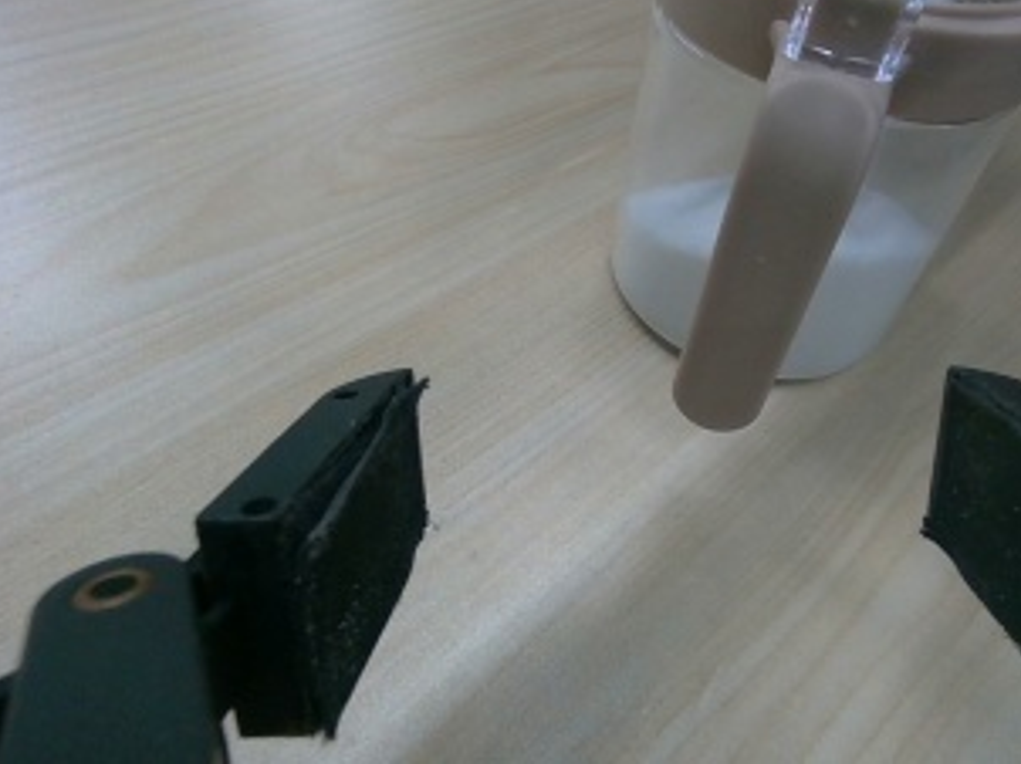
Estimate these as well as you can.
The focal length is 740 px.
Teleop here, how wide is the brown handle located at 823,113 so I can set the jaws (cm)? 1.7 centimetres
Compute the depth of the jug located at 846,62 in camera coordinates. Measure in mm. 106 millimetres
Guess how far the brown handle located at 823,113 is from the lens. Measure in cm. 10.5 centimetres
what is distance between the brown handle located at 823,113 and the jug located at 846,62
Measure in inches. 0.4 inches
